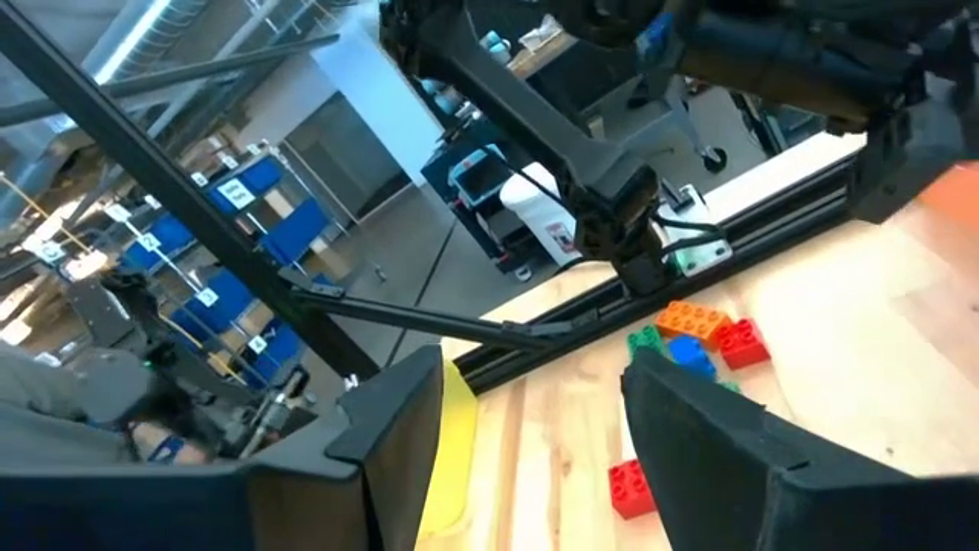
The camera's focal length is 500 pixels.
Question: What is the depth value of the red block seen at 634,504? (in mm)
Answer: 348

Question: What is the depth value of the orange square block seen at 689,319? (in mm)
Answer: 443

Question: Which way should you move, and how far in each direction, so you point directly at the red block seen at 634,504? (in mm) Count right and down as positive.
Answer: [91, 214]

Question: quick check: the orange square block seen at 689,319 left or right of the tool tip
Answer: right

